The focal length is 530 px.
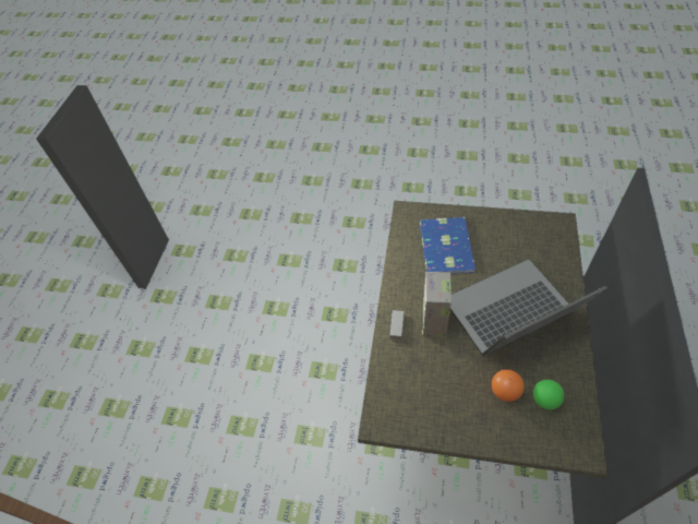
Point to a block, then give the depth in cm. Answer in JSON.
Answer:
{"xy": [397, 324], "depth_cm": 148.9}

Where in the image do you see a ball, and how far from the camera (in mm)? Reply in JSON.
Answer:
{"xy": [549, 394], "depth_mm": 1290}

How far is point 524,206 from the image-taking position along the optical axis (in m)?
2.732

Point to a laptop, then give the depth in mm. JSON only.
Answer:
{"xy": [510, 306], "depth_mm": 1511}

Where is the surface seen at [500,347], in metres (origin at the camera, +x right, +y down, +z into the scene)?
(0.413, 0.234, 1.445)

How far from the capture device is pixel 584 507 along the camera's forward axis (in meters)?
1.749

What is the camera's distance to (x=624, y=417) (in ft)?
4.850

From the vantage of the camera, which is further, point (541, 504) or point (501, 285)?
point (541, 504)

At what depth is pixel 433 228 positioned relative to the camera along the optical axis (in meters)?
1.701

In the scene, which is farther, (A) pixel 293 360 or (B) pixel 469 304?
(A) pixel 293 360

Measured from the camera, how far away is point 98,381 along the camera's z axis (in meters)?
2.295

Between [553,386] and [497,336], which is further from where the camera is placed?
[497,336]

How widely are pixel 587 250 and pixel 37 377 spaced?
8.489 feet

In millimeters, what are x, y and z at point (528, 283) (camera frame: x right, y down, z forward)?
(528, 63, 1555)

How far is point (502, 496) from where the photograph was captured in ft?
6.267

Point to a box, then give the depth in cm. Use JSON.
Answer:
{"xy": [436, 304], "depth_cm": 135.0}

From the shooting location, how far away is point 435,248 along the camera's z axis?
1.653 metres

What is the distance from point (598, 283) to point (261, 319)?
1.415 meters

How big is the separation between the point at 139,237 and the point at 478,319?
1684 mm

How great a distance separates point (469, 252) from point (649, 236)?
19.14 inches

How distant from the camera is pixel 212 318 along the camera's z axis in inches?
96.52
